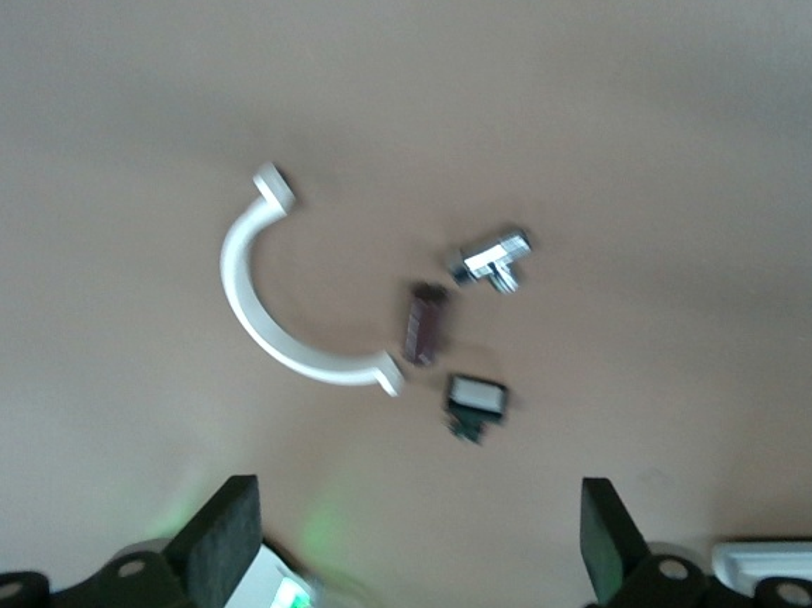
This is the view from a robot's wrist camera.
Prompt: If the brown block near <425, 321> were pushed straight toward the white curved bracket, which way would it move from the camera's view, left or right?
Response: left

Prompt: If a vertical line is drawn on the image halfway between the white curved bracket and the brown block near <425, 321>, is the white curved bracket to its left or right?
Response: left

